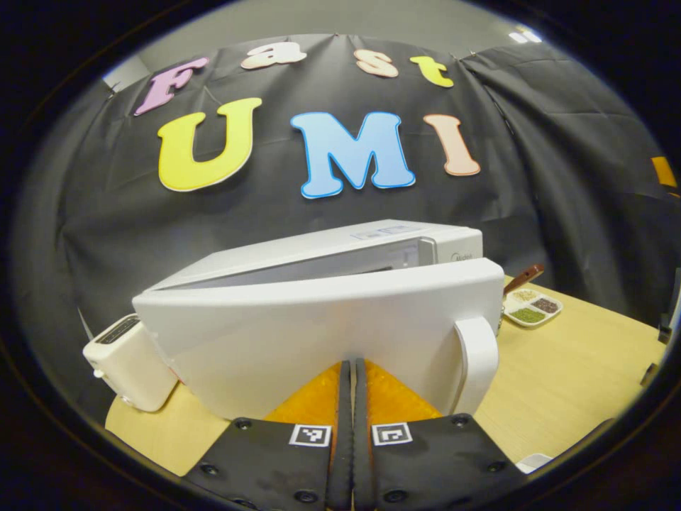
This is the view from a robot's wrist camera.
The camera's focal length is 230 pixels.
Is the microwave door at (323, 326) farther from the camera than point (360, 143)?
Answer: No
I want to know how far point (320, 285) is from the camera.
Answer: 14.0 cm
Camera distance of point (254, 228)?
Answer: 56.2 cm
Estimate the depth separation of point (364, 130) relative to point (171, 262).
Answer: 12.0 cm
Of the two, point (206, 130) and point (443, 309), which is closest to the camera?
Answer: Point (443, 309)
